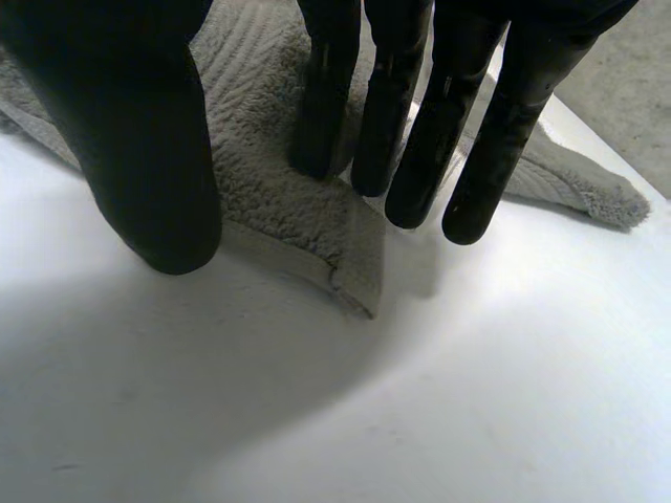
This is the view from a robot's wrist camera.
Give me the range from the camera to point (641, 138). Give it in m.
0.499 m.

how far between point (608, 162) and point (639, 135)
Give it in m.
0.070 m.

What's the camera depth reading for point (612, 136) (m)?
0.518 m.

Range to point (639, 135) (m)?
0.499 m.

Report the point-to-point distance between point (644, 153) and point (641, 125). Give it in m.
0.034 m.

